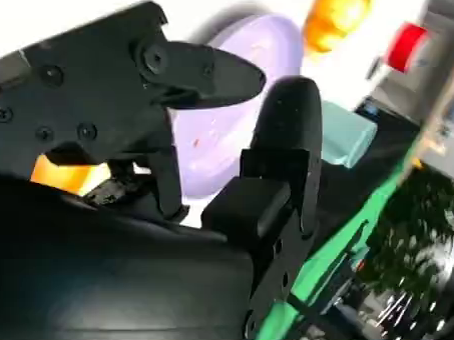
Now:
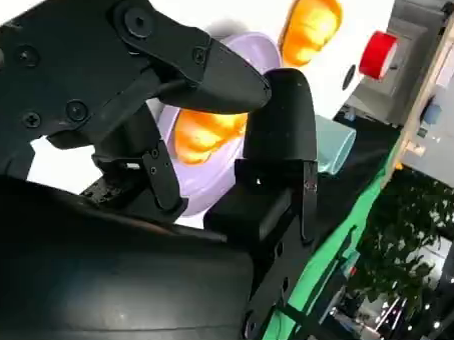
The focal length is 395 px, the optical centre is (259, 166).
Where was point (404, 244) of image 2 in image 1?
[415, 242]
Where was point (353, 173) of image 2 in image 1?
[369, 168]
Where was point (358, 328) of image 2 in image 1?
[361, 320]
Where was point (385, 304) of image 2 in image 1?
[391, 299]
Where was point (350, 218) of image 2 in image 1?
[362, 213]
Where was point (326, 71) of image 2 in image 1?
[350, 59]
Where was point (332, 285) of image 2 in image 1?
[338, 277]
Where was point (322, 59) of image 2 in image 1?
[346, 47]
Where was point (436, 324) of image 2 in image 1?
[440, 325]
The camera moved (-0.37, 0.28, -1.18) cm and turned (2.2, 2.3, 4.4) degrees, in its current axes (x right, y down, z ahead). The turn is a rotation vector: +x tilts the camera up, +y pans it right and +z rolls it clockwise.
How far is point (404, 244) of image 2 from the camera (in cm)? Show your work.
Same point in image 1: (415, 242)
Lens distortion: small
With the camera's turn undone = (415, 242) rotated by (-2.2, -2.3, -4.4) degrees = (404, 245)
Shift in y = 245 - 244 = 1 px, too small to triangulate
Estimated depth: about 392.0 cm
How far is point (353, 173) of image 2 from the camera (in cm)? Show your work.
Same point in image 1: (369, 168)
Lens distortion: small
With the camera's turn undone = (369, 168) rotated by (-2.2, -2.3, -4.4) degrees = (353, 175)
Shift in y = 175 - 173 = 2 px, too small to triangulate
Estimated depth: about 109.9 cm
